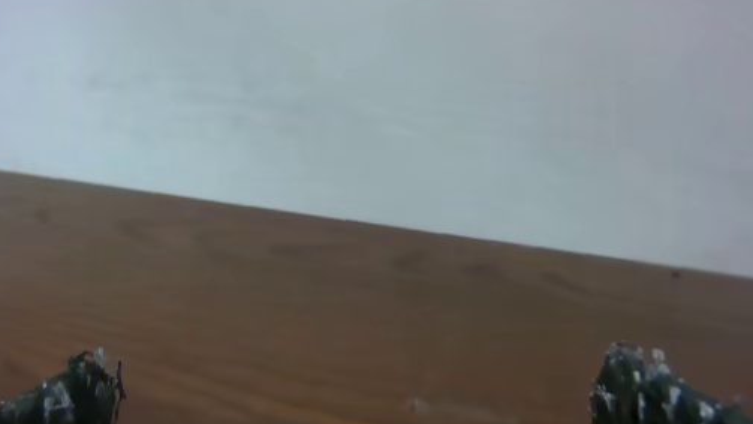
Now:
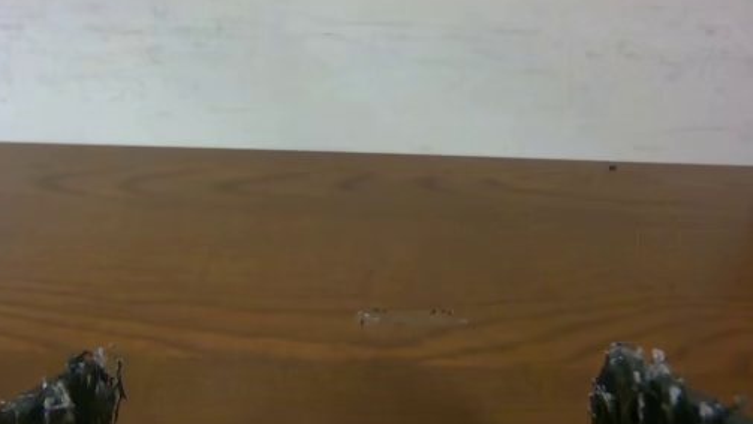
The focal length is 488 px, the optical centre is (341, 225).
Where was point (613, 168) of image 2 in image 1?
[676, 275]
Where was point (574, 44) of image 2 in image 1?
[641, 150]
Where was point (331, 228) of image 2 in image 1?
[387, 306]
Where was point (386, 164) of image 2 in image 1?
[444, 245]
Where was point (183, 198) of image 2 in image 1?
[249, 258]
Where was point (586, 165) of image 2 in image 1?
[646, 268]
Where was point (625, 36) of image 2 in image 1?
[693, 148]
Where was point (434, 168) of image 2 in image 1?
[491, 255]
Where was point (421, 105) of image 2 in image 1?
[483, 193]
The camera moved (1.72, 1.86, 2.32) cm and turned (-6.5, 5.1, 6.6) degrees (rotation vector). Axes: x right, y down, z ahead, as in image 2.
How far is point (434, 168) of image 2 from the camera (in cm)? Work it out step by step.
In image 1: (491, 255)
Lens distortion: small
Corrected for the turn = (491, 255) rotated by (6.5, -5.1, -6.6) degrees = (444, 185)
Disparity in y = 185 - 168 = 17 px
Pixels from centre = 185 - 225 = -40 px
Depth = (focal length * move down - pixels from centre * move ahead) / disparity = (488 * 1.86 - (-40) * 2.32) / 17 = (907.68 - (-92.8)) / 17 = 1000.48 / 17 = 58.9 cm
